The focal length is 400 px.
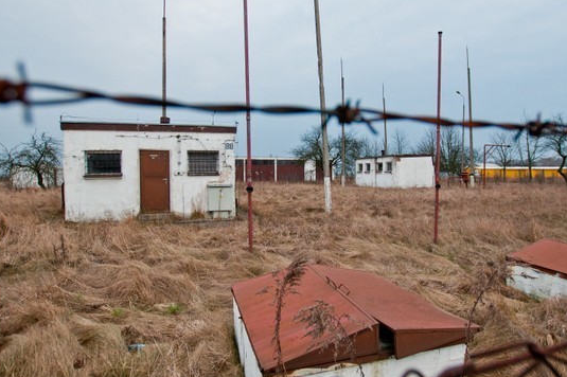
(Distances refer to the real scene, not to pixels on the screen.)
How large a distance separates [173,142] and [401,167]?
20.3 metres

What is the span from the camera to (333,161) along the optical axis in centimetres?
4379

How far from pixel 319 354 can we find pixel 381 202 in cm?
1376

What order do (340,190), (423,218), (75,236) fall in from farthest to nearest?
1. (340,190)
2. (423,218)
3. (75,236)

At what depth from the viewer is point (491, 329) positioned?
150 inches

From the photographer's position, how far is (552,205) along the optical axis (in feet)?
42.4

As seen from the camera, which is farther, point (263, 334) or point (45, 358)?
point (45, 358)

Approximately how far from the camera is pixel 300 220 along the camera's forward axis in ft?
37.1

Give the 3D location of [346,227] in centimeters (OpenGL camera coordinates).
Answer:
(156, -95, -982)

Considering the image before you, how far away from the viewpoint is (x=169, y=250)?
7.82m

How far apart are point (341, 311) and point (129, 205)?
422 inches

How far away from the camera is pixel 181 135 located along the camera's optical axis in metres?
12.4

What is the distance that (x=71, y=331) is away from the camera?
421cm

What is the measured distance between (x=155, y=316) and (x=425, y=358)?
129 inches

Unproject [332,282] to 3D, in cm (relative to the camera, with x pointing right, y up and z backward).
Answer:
(41, -77, -329)

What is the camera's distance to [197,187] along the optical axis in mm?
12604

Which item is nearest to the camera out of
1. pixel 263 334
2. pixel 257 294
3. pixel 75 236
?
pixel 263 334

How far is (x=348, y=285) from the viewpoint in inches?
128

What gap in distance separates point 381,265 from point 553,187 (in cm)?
2188

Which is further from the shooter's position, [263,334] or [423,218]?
[423,218]

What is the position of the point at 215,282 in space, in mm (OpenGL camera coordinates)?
(-979, -1381, -6079)

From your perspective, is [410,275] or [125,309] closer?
[125,309]

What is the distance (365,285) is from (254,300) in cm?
93
